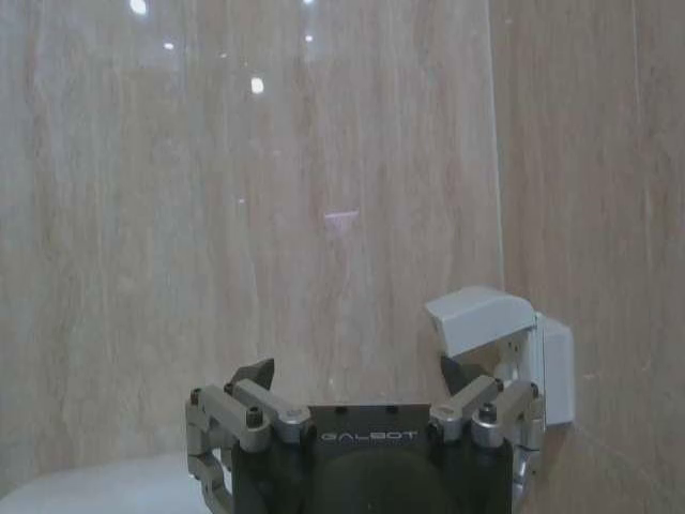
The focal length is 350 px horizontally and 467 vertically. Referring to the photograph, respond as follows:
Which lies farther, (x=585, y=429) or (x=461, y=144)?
(x=461, y=144)

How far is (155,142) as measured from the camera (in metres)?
0.476

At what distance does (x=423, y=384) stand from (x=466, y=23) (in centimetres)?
41.1

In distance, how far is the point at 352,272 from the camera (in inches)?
19.53

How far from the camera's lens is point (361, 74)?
50.0cm

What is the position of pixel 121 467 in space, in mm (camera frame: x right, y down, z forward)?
(-297, 205, 457)

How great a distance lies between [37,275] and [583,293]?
703mm

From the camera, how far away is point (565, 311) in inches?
15.90

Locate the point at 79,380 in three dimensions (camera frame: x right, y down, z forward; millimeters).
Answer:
(-373, 125, 485)

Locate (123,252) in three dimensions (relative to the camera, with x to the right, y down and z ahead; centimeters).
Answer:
(-30.9, -1.1, 48.2)

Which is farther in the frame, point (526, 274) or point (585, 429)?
point (526, 274)

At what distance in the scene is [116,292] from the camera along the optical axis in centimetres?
48.7

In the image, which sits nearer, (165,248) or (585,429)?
(585,429)

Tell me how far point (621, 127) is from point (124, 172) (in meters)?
0.584

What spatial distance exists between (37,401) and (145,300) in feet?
0.600

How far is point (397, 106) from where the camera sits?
50.2 centimetres

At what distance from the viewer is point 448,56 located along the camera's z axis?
51.3 centimetres

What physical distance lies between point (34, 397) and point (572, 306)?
0.710 meters

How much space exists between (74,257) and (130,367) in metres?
0.140

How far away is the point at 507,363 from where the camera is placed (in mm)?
404

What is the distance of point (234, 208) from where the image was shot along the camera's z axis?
1.604 ft
